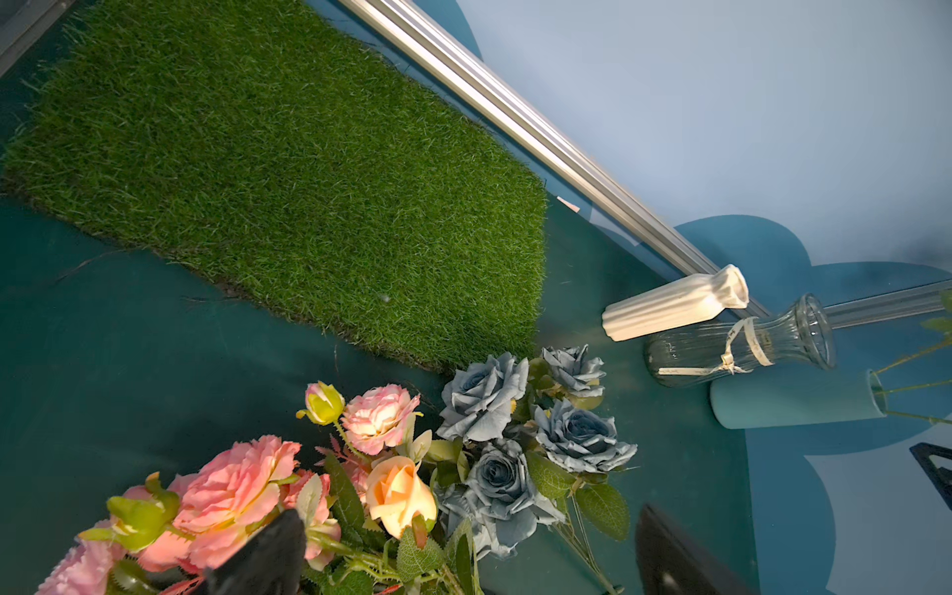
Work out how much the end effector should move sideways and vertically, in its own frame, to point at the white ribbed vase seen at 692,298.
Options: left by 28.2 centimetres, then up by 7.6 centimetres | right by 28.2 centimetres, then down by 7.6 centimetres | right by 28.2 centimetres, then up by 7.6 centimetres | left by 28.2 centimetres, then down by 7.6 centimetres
right by 28.2 centimetres, then down by 7.6 centimetres
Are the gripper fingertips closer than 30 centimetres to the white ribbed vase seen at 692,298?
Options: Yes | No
No
